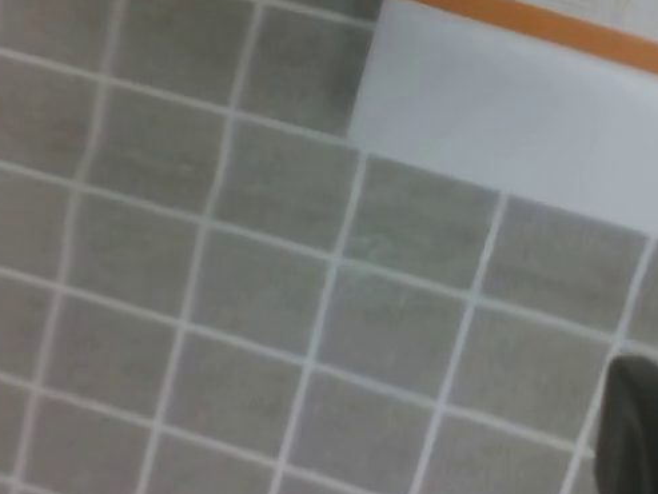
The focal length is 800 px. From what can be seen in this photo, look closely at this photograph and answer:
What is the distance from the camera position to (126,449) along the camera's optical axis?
309 millimetres

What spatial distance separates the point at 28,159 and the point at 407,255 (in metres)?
0.143

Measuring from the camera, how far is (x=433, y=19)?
0.235 metres

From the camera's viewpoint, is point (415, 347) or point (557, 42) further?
point (415, 347)

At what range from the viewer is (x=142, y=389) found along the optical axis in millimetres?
304

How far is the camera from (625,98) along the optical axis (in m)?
0.236

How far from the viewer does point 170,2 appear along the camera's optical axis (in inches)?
11.13

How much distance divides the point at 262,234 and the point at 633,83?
0.430ft

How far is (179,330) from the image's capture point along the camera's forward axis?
0.977 feet

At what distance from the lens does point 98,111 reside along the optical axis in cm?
29.3

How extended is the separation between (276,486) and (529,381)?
0.100 metres

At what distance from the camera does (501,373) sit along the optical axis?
10.83 inches

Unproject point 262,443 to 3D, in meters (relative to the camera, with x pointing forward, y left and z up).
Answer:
(0.297, 0.024, -0.072)

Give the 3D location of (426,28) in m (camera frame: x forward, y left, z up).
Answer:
(0.245, -0.029, 0.066)

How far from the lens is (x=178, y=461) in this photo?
30.5 centimetres

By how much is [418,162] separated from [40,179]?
0.467 ft

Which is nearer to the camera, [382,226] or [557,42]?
[557,42]

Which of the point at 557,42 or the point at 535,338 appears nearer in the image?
the point at 557,42

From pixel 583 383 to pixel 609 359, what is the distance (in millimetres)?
12

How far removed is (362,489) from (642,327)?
11.3 centimetres

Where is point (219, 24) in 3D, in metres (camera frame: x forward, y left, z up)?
(0.280, 0.037, 0.076)
